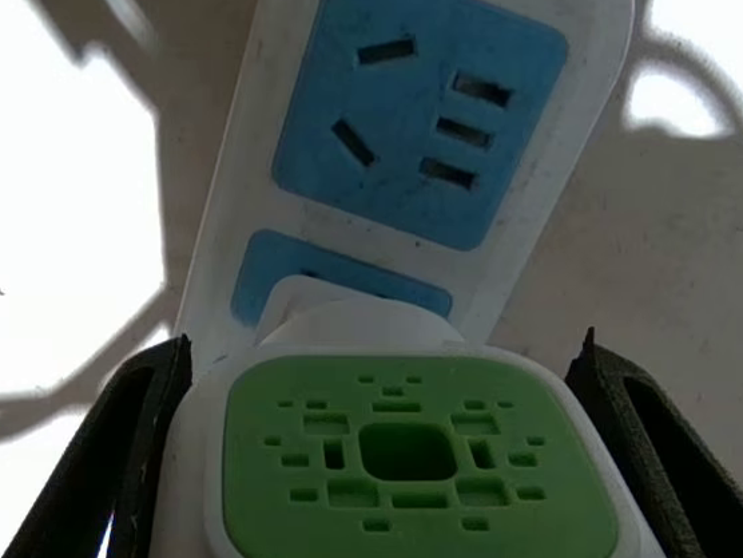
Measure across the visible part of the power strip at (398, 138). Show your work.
Physical size ≈ 5.4 cm
Edge pixels: (236, 97), (566, 182)
Size in the image = √((566 - 236)² + (182 - 97)²) = 341 px
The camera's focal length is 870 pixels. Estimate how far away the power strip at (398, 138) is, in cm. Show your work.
Depth = focal length · physical size / size in the image = 870 · 5.4 / 341 = 13.8 cm
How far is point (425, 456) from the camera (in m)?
0.09
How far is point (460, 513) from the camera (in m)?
0.08
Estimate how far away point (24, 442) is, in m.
0.23
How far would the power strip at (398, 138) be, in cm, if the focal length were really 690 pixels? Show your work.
Depth = focal length · physical size / size in the image = 690 · 5.4 / 341 = 10.9 cm
